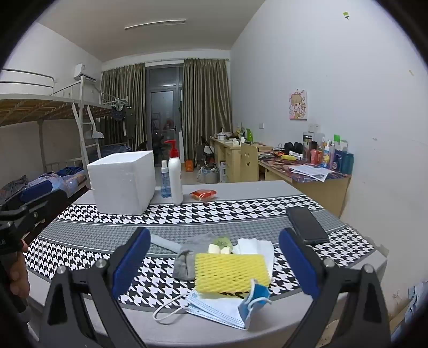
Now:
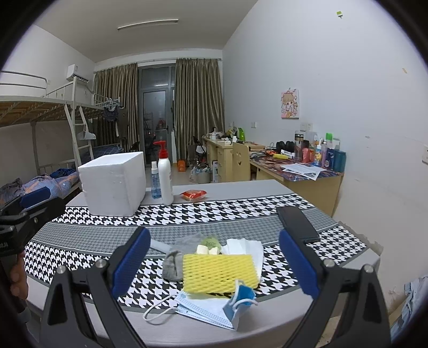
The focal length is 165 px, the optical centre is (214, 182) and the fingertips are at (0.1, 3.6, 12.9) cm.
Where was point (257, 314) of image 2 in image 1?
[268, 313]
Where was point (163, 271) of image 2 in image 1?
[173, 270]
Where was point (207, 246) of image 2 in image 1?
[219, 245]
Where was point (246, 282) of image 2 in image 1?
[259, 282]
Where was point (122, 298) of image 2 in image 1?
[131, 297]
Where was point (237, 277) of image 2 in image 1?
[250, 277]
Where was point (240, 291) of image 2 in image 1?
[255, 289]
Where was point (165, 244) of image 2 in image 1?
[175, 243]
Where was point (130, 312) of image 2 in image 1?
[139, 311]
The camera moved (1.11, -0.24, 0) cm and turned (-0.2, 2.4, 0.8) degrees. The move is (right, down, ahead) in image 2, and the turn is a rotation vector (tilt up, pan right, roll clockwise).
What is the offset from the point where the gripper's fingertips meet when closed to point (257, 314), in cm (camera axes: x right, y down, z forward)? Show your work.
Match in image 1: (268, 313)
Lens distortion: too large to triangulate
Depth by eye ≈ 17.5 cm
Right of the camera ≈ 6.4 cm
Down from the camera ≈ 19.1 cm
Offset = (right, down, depth) − fingertips = (6.4, 19.1, 17.5) − (0.1, 3.6, 12.9) = (6.3, 15.5, 4.6) cm
Would the fingertips close on that exact spot? no
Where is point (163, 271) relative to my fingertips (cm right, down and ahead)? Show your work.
Match in image 1: (173, 270)
Lens distortion: too large to triangulate
Depth by eye ≈ 23.1 cm
Right of the camera ≈ -8.4 cm
Down from the camera ≈ 14.5 cm
Offset = (right, down, depth) − fingertips = (-8.4, 14.5, 23.1) − (0.1, 3.6, 12.9) = (-8.5, 10.9, 10.2) cm
Would the fingertips close on that exact spot? no
